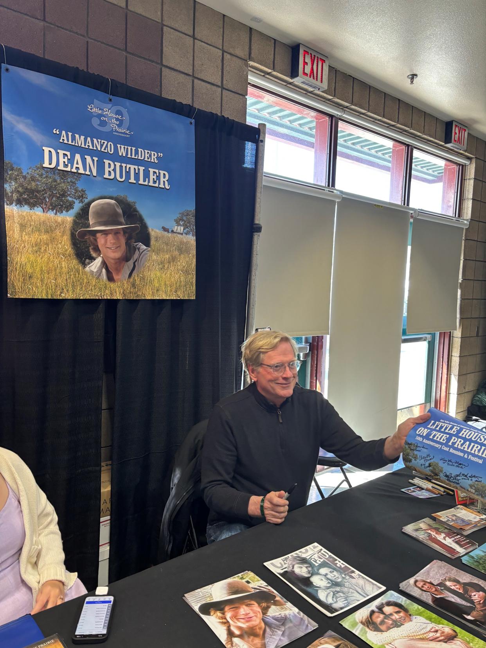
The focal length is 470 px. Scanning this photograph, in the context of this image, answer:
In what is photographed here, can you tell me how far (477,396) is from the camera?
4.44 m

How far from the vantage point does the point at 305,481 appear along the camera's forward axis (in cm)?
179

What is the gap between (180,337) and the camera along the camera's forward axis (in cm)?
230

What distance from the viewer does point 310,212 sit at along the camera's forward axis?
3053 mm

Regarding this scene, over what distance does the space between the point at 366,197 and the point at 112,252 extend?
6.67 ft

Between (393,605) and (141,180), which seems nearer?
(393,605)

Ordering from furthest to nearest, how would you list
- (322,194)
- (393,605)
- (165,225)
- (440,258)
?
(440,258)
(322,194)
(165,225)
(393,605)

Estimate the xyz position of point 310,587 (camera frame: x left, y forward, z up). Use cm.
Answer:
(-16, 110, -62)

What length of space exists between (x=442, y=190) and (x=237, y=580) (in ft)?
13.5

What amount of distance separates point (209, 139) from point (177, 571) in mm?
1901

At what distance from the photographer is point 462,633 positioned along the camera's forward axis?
0.97 meters

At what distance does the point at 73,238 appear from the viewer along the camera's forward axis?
6.38 ft

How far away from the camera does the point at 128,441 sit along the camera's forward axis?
216cm

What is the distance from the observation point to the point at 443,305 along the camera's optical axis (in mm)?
4133

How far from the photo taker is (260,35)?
2645 mm

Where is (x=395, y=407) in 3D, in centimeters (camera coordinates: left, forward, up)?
(-123, 378, -67)

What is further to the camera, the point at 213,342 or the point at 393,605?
the point at 213,342

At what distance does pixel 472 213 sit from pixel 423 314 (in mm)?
1128

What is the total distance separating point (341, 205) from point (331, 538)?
243 centimetres

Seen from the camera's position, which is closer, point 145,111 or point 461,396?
point 145,111

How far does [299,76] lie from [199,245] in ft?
4.23

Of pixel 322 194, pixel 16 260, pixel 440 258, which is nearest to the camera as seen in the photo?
pixel 16 260

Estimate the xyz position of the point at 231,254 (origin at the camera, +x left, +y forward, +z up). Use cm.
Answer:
(6, 243, 36)
